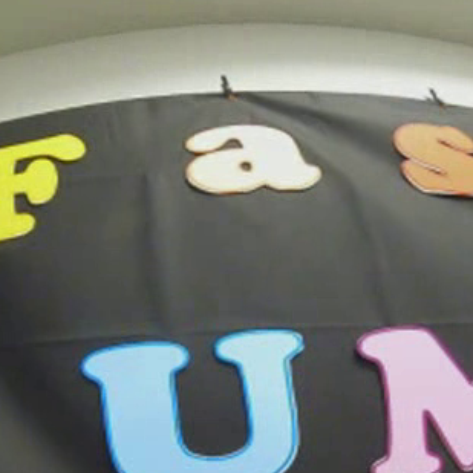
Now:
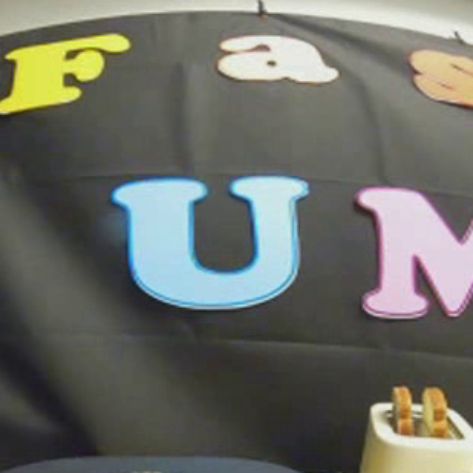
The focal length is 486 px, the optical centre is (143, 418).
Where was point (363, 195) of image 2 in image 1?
[365, 342]
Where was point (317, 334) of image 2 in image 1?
out of view
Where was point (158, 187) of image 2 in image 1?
[133, 354]
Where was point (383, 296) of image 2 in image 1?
[393, 462]
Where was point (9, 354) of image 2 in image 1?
out of view
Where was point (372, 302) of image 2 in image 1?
[381, 471]
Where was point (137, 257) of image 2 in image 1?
[117, 445]
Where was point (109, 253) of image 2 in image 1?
[86, 437]
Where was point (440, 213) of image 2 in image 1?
[448, 351]
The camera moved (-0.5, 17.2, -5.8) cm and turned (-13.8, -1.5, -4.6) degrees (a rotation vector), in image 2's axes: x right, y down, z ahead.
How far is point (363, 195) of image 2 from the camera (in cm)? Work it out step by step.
Same point in image 1: (365, 342)
Lens distortion: too large to triangulate
Depth ≈ 68.3 cm
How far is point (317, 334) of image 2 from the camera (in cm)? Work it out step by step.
Same point in image 1: out of view, so can't triangulate
Depth ≈ 76.0 cm
